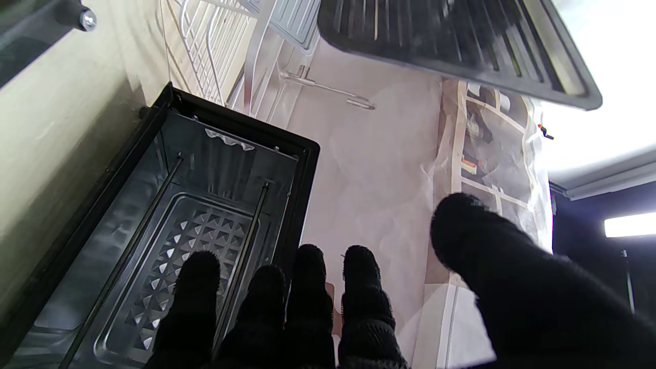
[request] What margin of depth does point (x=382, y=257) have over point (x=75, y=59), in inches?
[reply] 19.8 inches.
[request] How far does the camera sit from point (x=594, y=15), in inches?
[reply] 33.7 inches.
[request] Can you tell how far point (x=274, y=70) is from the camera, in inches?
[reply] 31.6 inches.
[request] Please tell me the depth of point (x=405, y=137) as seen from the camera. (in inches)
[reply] 32.9 inches.
